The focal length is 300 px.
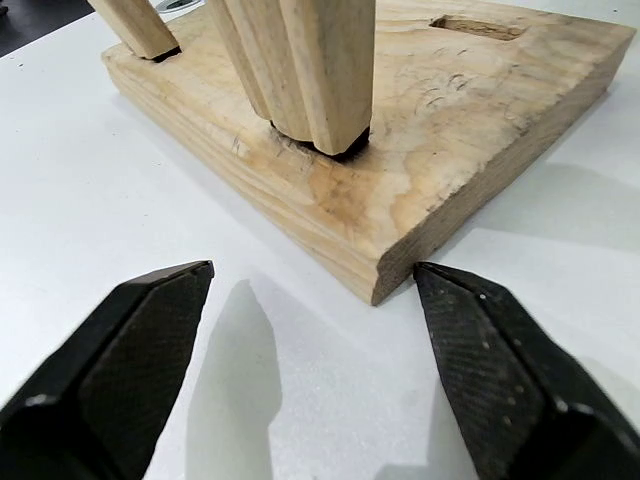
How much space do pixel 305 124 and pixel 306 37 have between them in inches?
1.15

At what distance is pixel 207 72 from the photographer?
0.535ft

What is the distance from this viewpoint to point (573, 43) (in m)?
0.125

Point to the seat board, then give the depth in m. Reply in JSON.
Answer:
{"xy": [470, 111], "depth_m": 0.109}

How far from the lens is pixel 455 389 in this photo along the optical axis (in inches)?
2.78

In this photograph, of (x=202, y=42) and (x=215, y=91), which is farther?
(x=202, y=42)

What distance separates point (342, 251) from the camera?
0.299 feet

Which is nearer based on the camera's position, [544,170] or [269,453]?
[269,453]

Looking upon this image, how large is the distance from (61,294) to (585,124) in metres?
0.239

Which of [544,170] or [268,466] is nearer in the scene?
[268,466]

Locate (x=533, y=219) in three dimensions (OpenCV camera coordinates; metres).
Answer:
(0.078, -0.013, 0.111)

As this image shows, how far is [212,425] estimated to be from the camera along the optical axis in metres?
0.089

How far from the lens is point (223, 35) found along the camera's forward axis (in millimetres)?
95

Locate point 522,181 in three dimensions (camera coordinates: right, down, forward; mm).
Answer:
(82, -30, 123)

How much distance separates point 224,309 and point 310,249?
0.125 ft

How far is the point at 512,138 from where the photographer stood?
9.7 centimetres

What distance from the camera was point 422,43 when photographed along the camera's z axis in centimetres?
13.0

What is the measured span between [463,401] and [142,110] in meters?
0.237
